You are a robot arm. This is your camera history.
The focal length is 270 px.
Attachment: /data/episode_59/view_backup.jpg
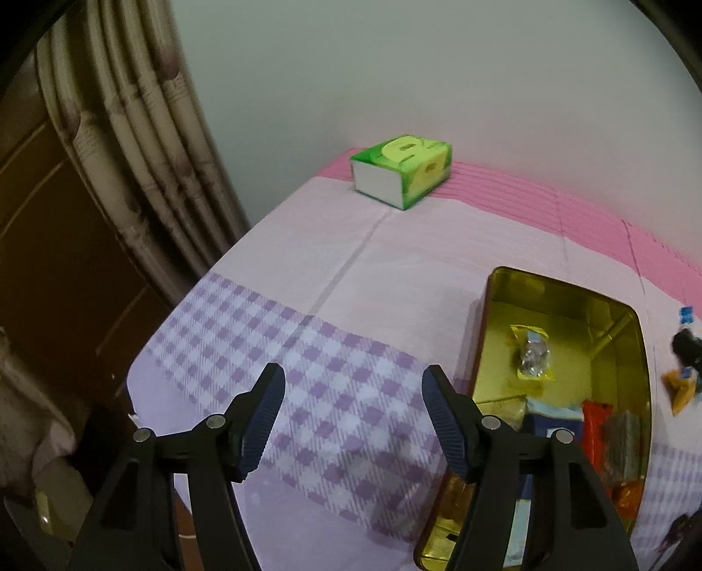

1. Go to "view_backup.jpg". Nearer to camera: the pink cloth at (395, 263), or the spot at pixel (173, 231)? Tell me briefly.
Should be the pink cloth at (395, 263).
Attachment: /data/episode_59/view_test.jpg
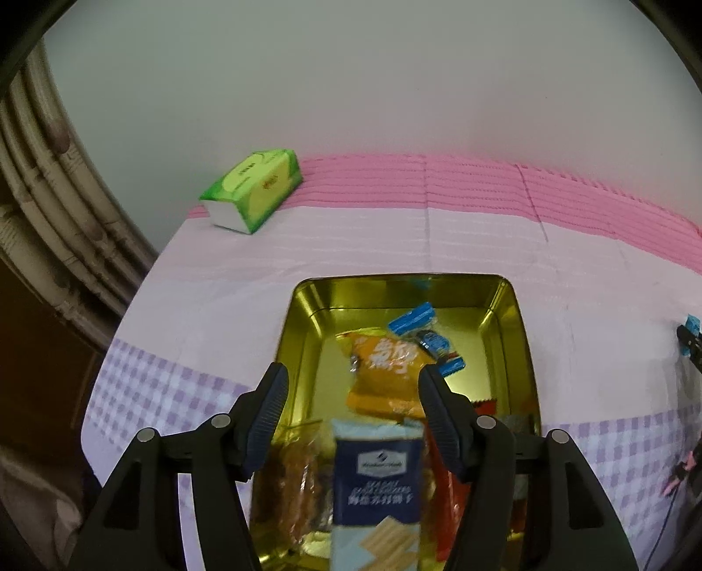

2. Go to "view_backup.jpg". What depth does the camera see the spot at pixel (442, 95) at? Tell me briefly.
About 13.8 inches from the camera.
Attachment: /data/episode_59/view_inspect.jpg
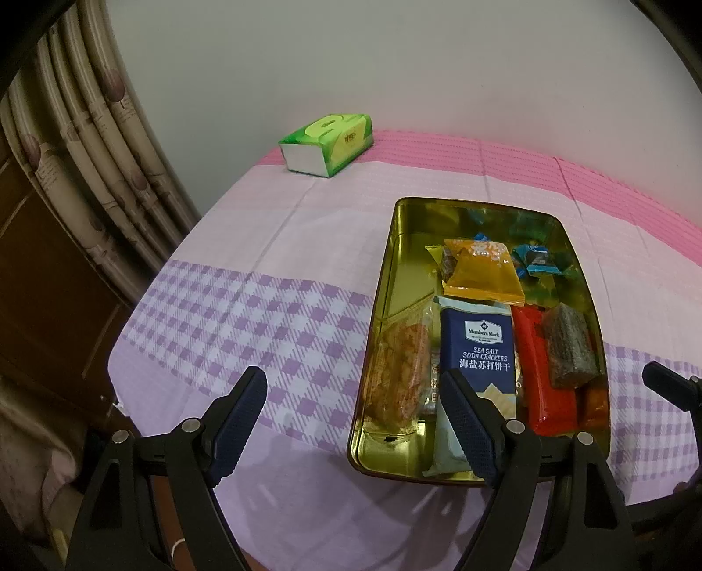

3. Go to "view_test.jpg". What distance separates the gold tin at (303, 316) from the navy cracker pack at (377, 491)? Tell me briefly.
Approximately 5.9 inches.
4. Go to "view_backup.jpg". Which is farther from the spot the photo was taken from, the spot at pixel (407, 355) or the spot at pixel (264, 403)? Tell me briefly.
I think the spot at pixel (407, 355).
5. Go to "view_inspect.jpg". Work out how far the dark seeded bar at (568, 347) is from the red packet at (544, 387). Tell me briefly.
Roughly 1.3 inches.
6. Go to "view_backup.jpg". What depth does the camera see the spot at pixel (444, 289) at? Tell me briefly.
Somewhere near 10.2 inches.
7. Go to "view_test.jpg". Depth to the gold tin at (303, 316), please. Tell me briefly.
Maybe 8.9 inches.
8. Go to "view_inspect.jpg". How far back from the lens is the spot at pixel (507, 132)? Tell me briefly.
Approximately 14.7 inches.
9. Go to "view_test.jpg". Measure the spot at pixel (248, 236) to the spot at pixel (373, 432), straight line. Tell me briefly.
Just about 11.9 inches.
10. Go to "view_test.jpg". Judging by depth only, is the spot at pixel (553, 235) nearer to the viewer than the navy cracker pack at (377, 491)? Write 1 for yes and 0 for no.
0
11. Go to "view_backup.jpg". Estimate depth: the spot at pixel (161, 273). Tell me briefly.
That's 29.1 inches.
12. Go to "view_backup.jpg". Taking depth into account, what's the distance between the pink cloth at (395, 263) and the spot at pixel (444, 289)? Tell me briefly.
It comes to 2.4 inches.
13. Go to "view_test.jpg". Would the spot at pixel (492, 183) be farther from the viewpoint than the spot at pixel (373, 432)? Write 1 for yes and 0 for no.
1
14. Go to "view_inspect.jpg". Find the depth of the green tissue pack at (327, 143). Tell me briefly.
Roughly 13.5 inches.
